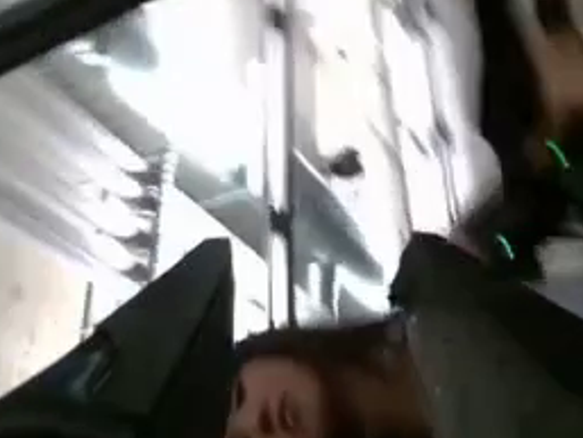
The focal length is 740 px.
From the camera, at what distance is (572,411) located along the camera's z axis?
0.210ft

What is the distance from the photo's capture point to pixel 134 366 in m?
0.067

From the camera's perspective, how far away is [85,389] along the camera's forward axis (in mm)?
63

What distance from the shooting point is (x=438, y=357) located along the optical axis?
0.310 feet

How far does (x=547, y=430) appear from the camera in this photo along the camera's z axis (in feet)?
0.225

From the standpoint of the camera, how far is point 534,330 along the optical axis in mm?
75

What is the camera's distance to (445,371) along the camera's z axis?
0.093 metres

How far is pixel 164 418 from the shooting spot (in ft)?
0.208

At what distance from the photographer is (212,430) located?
0.284 ft
